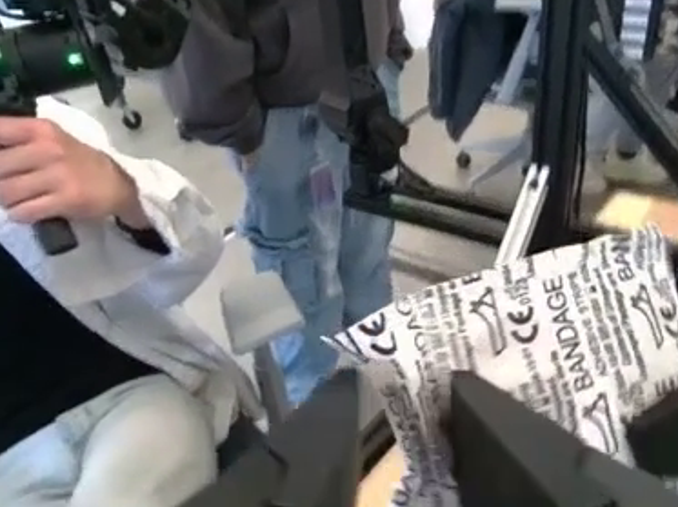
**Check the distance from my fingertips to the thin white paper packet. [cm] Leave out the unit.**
3.3

